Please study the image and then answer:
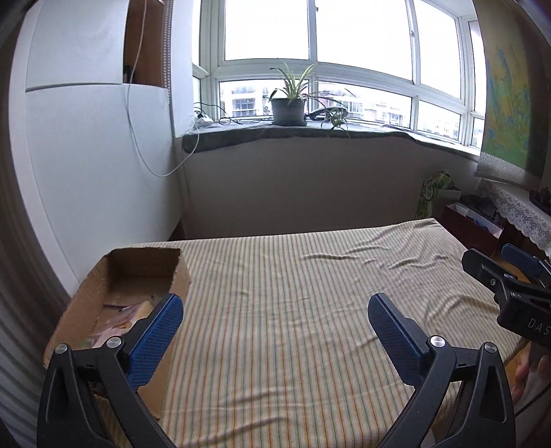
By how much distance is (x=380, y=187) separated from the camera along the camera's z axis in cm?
88.2

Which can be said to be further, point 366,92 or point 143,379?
point 366,92

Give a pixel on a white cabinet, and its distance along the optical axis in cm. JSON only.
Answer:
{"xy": [93, 153], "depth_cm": 31.2}

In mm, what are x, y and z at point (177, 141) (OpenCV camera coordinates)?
(-369, -313, 734)

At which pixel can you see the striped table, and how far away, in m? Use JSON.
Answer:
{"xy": [298, 315], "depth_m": 0.293}

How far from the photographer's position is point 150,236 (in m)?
0.580

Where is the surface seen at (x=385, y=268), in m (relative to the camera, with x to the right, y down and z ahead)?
(0.208, 0.081, 0.373)

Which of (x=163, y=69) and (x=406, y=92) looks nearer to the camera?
(x=163, y=69)

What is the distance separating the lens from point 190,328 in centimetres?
26.7

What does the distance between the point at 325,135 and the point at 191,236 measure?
0.704m

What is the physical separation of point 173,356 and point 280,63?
1.627m

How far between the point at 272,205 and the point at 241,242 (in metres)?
0.449

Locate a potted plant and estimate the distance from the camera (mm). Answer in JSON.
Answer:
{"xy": [289, 106], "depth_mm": 777}

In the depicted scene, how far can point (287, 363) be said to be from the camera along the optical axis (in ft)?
0.741

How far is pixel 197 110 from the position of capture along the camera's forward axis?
1.060 m

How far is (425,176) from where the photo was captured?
870 mm

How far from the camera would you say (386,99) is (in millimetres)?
1389

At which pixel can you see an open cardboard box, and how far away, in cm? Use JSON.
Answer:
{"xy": [143, 268], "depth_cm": 34.1}

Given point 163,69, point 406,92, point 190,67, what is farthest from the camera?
point 406,92

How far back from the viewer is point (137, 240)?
1.648 feet

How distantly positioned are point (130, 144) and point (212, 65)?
1.128m
